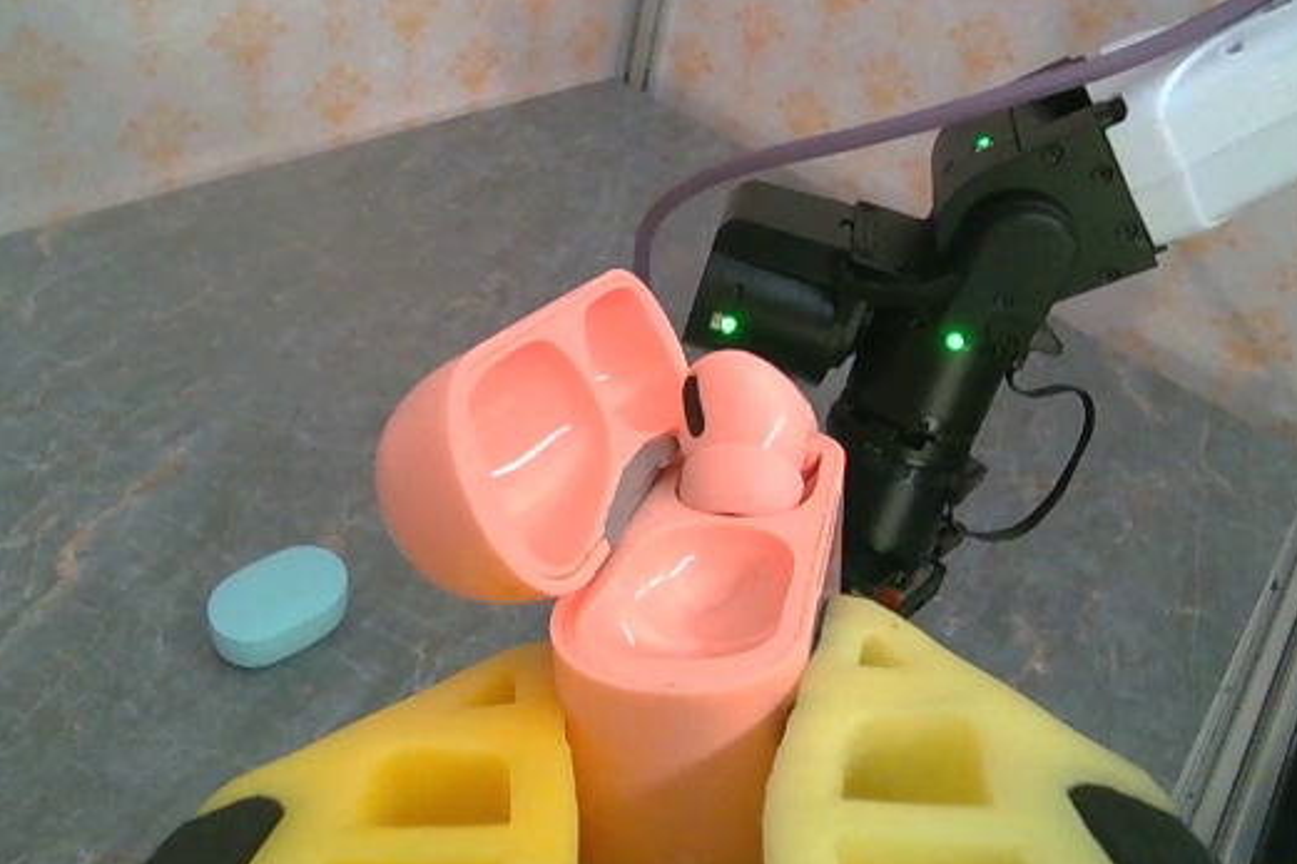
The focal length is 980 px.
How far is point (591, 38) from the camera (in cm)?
98.2
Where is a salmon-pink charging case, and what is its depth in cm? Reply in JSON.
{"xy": [683, 628], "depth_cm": 8.4}
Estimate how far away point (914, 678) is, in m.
0.076
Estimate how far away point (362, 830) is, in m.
0.061
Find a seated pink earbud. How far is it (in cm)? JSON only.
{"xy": [750, 424], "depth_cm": 10.5}
